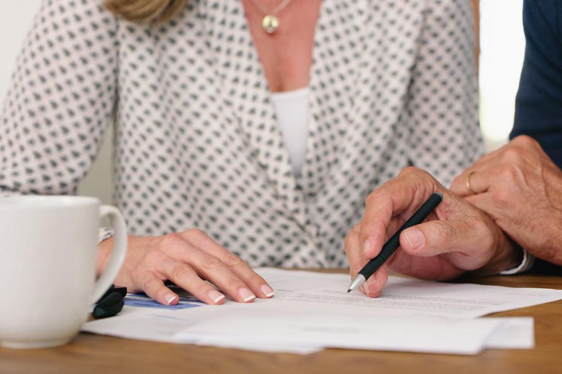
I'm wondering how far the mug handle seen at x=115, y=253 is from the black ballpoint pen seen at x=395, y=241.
Roughly 0.255 m.
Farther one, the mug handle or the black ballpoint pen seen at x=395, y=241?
The black ballpoint pen is further.
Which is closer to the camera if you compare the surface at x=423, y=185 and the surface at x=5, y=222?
The surface at x=5, y=222 sits closer.
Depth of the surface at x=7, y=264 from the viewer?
It's roughly 0.676 m from the lens.
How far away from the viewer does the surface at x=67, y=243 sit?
Somewhere near 0.684 m.
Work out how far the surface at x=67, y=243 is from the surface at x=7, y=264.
The distance is about 0.041 m.
